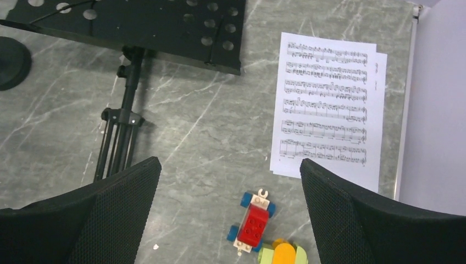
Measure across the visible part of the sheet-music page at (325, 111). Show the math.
Physical size ≈ 22.6 cm
Edges: (275, 107), (383, 116)
Size in pixels = √((383 − 275)² + (116 − 107)²) = 108 px
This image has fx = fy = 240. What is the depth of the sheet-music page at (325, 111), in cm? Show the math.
Depth = focal length × physical size / size in pixels = 240 × 22.6 / 108 = 50.2 cm
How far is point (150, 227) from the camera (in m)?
0.445
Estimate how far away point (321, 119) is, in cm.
48.9
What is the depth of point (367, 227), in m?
0.070
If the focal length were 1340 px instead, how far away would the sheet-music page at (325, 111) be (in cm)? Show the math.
Depth = focal length × physical size / size in pixels = 1340 × 22.6 / 108 = 280.4 cm
